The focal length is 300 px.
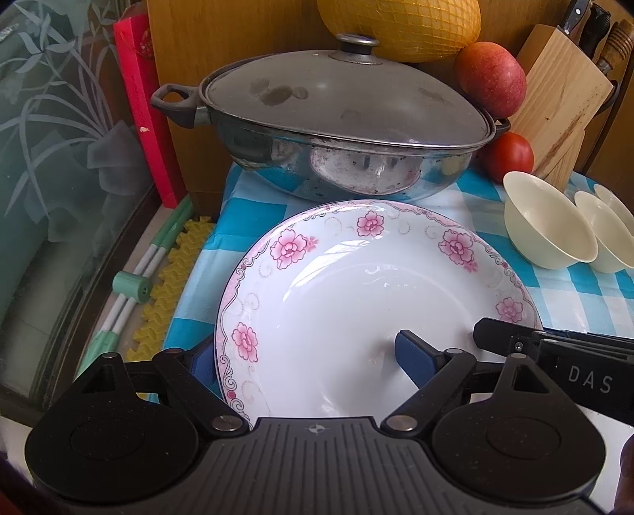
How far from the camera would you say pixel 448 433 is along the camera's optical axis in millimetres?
53

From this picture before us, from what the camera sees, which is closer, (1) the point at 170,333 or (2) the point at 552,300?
(1) the point at 170,333

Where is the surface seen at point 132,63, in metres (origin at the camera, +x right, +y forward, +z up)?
(-0.345, 0.375, 0.383)

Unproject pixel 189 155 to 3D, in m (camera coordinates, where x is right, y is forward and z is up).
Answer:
(-0.236, 0.488, 0.209)

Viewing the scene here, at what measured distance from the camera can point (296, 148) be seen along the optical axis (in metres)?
0.16

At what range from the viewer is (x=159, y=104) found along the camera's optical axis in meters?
0.20

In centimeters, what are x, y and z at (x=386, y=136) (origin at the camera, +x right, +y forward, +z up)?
(4.0, 15.5, 7.5)

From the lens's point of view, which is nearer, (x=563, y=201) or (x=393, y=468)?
(x=393, y=468)

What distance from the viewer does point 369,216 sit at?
19.2 centimetres

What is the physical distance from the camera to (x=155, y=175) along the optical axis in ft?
1.96

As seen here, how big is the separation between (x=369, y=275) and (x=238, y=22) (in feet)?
1.23

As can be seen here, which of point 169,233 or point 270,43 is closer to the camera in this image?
point 270,43

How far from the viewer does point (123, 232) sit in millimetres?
552

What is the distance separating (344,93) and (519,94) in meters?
0.19

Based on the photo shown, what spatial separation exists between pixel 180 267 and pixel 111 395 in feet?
1.76

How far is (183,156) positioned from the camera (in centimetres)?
48.8

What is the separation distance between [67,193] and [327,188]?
503 mm

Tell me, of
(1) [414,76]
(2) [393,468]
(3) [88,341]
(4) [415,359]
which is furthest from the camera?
(3) [88,341]

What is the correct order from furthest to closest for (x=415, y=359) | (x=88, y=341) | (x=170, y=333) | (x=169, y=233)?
(x=169, y=233) > (x=88, y=341) > (x=170, y=333) > (x=415, y=359)

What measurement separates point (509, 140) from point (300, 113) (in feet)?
0.80

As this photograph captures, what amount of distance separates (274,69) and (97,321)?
567 mm

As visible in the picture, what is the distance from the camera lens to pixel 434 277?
0.609 ft

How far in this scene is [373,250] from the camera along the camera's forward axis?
19.2 centimetres
